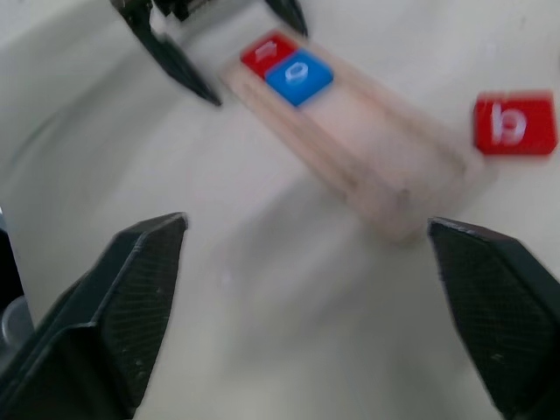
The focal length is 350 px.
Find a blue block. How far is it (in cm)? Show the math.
Location: (302, 74)
Endpoints: (277, 92), (321, 61)
Apparent size = √((321 - 277)² + (92 - 61)²) = 54 px
True size ≈ 3.3 cm
Depth = focal length × true size / apparent size = 350 × 3.3 / 54 = 21.4 cm
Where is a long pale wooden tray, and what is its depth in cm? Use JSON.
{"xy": [397, 165], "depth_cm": 16.4}
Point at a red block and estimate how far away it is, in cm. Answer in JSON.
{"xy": [514, 122], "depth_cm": 15.5}
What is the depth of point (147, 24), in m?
0.22
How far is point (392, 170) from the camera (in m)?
0.16
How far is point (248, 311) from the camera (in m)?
0.15
